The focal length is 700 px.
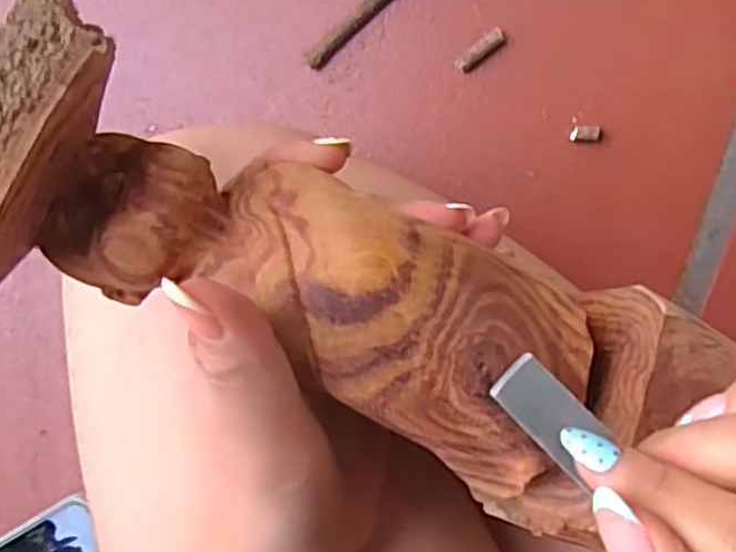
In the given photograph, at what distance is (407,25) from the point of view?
40.0 cm

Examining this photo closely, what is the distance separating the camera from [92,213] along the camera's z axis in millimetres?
184

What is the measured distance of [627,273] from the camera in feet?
1.24

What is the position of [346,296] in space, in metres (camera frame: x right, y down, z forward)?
(-0.005, 0.005, 0.178)

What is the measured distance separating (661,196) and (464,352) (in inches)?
9.39

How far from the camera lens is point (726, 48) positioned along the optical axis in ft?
1.19

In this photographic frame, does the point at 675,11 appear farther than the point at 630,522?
Yes

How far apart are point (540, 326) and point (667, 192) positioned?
0.21 metres

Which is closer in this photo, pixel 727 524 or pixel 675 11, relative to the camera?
pixel 727 524

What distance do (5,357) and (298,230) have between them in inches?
13.37

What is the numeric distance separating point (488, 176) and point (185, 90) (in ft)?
0.60

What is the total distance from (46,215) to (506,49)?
280 mm

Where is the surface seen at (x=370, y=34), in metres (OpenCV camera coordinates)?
(0.003, -0.138, 0.405)

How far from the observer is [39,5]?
18.2cm

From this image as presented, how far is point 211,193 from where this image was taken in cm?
19.1

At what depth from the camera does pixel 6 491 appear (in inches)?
17.83

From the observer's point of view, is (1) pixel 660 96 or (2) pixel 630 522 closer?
(2) pixel 630 522

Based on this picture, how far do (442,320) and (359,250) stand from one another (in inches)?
1.11

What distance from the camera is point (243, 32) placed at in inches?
16.69

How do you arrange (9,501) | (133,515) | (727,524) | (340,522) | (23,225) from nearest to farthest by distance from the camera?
1. (727,524)
2. (23,225)
3. (340,522)
4. (133,515)
5. (9,501)

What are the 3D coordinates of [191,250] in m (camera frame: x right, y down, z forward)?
(-0.044, -0.007, 0.188)

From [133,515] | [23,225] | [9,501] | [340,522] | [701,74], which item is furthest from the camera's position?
[9,501]

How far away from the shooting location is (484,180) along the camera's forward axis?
392mm
